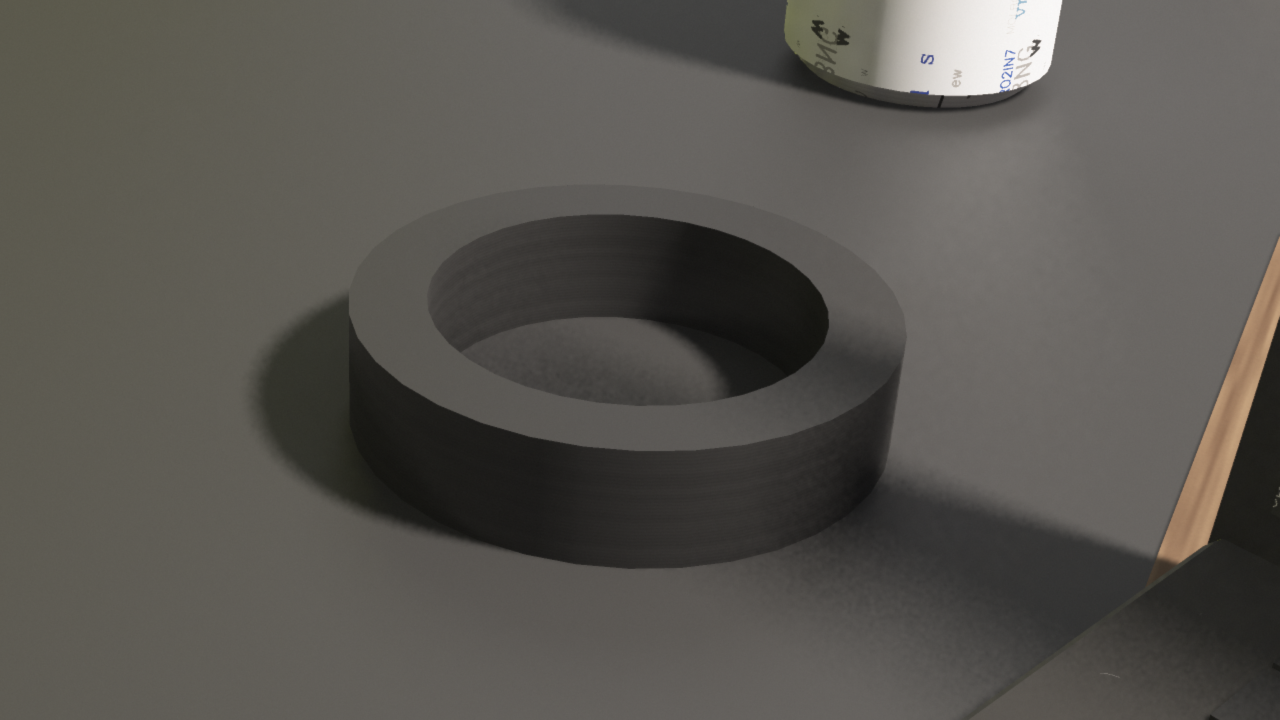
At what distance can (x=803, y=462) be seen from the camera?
0.344 meters

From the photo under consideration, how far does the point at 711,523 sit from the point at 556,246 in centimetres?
9.1

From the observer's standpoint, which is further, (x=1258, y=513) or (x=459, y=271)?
(x=459, y=271)

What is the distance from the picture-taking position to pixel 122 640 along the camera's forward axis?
12.46 inches

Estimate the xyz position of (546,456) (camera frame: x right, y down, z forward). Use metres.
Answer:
(-0.016, 0.016, 0.333)

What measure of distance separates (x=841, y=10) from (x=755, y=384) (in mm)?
162

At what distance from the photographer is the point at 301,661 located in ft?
1.033

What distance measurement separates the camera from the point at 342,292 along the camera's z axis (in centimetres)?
42.2

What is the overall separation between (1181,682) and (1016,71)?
26.1 centimetres

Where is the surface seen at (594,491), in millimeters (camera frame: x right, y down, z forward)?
(-8, 22, 335)

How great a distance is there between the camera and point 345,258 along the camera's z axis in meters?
0.436

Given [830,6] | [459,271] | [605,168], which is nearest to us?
[459,271]

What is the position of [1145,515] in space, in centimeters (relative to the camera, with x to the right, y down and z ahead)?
(9.3, 2.9, 36.8)

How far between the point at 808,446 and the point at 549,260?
9.0 cm

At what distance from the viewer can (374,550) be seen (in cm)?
34.2

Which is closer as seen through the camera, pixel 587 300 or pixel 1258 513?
pixel 1258 513

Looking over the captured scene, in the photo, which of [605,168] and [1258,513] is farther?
[605,168]

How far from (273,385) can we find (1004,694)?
0.160 m

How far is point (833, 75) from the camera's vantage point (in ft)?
1.760

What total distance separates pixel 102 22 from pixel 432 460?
0.257 meters

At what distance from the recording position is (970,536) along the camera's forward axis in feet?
1.175

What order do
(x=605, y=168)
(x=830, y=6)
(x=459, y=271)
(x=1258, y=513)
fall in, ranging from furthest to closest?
(x=830, y=6)
(x=605, y=168)
(x=459, y=271)
(x=1258, y=513)

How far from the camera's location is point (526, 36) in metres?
0.562
